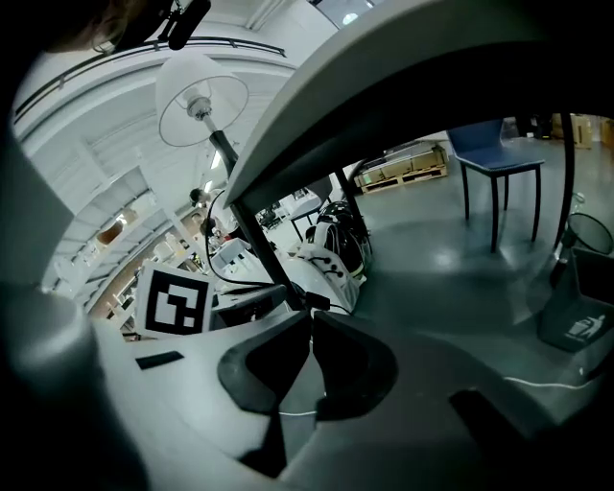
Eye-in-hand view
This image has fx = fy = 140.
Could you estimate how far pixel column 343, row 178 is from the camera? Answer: 0.678 m
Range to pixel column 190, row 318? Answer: 0.099 m
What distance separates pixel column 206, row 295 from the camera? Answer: 0.115 m
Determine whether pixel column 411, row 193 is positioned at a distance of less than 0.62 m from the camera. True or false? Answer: false
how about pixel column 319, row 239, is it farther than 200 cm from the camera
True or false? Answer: false
